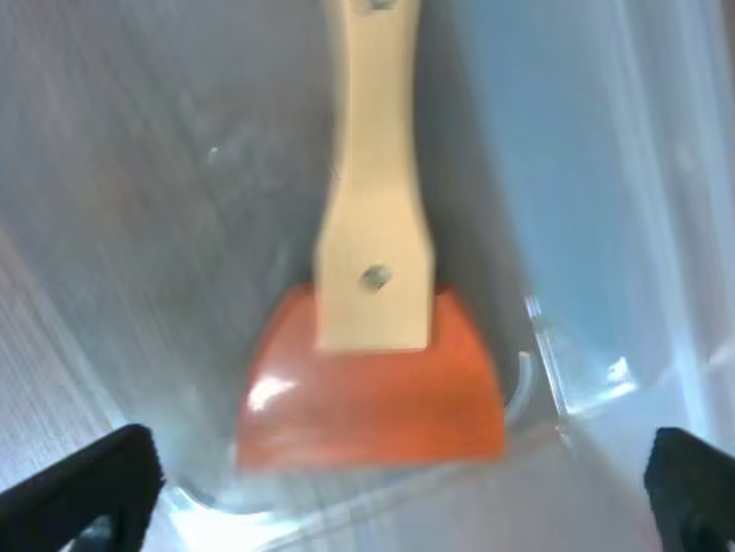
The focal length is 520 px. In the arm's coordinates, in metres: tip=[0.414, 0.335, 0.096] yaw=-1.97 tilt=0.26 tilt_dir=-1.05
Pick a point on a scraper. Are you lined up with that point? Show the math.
Scraper: at (374, 296)
Where the gripper would land: (358, 311)
Offset right in the picture: about 0.005 m
Offset up in the picture: about 0.005 m
Picture right, in the arm's axes = (cos(yaw), sin(yaw)) = (cos(-1.97), sin(-1.97)) = (-0.389, -0.921)
Picture up, in the arm's axes = (-sin(yaw), cos(yaw)) = (0.921, -0.389)
Move = offset right * picture right + offset up * picture up = 0.005 * (-0.389, -0.921) + 0.005 * (0.921, -0.389) = (0.003, -0.007) m
Goal = tip + move = (0.414, 0.335) + (0.003, -0.007) = (0.417, 0.328) m
Length of the move = sqrt(0.003^2 + (-0.007)^2) = 0.008 m
Lined up (within 0.02 m)? 0.008 < 0.02, so yes
